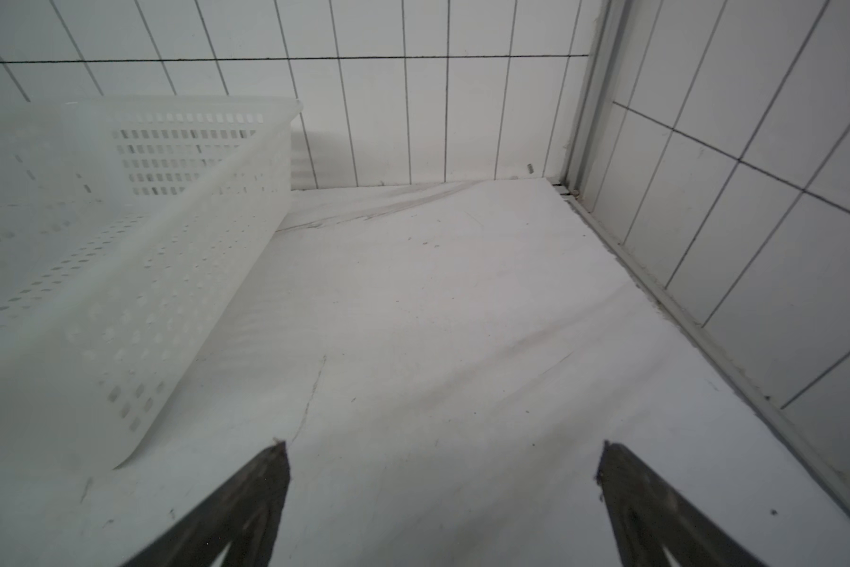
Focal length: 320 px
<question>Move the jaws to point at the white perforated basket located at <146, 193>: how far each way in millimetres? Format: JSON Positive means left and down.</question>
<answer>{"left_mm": 332, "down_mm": -13}</answer>
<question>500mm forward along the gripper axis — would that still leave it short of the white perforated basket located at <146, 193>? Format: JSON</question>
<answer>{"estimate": false}</answer>
